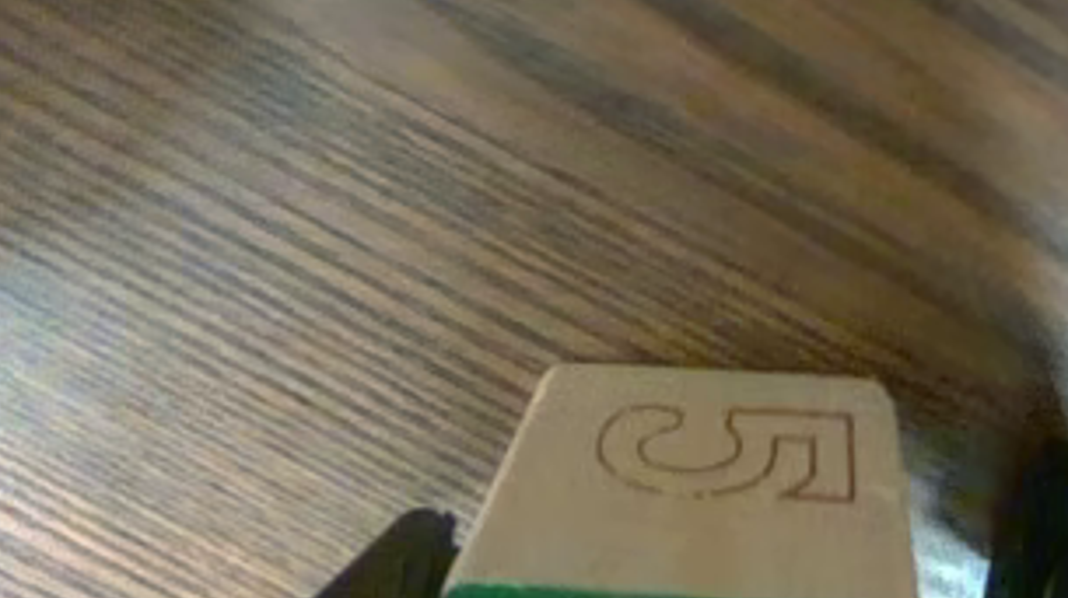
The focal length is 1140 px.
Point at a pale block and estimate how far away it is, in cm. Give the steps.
Pixel: (681, 589)
Edges: (449, 580), (915, 580)
Span in the image = 915 - 449 = 466 px
True span: about 3.0 cm
Depth = focal length * true span / span in the image = 1140 * 3.0 / 466 = 7.3 cm
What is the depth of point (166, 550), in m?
0.110
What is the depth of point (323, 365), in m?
0.103
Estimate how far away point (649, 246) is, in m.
0.096
